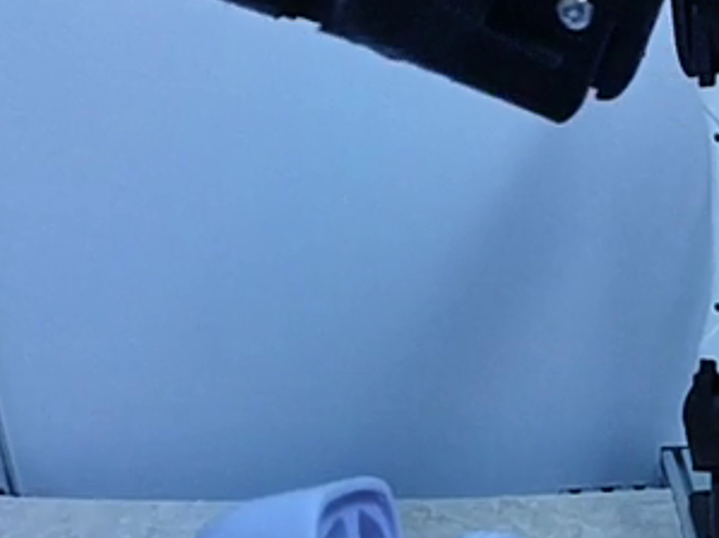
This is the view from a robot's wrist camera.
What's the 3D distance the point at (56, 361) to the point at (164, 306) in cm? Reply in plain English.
That's roughly 15.5 cm.

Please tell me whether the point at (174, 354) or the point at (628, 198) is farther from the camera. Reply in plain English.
The point at (174, 354).

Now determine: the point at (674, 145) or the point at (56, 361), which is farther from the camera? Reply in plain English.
The point at (56, 361) is the farther one.

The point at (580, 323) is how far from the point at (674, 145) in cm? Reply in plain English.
~18.3 cm

